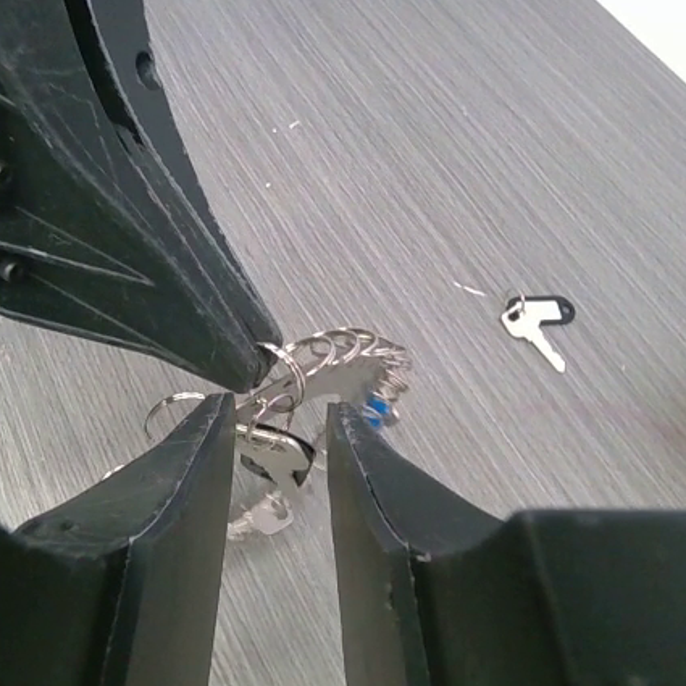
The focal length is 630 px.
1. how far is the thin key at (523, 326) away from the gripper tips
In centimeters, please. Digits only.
30.9
